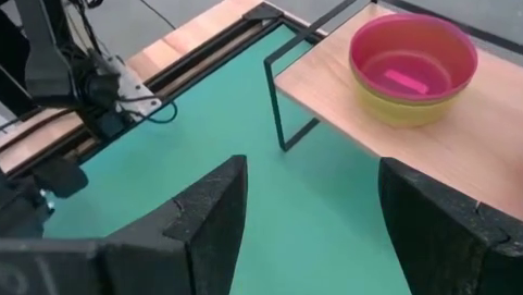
the bowl at pixel [413, 54] horizontal side vs hand: Right
remaining TCP advance to the bowl at pixel [413, 54]: 0.291 m
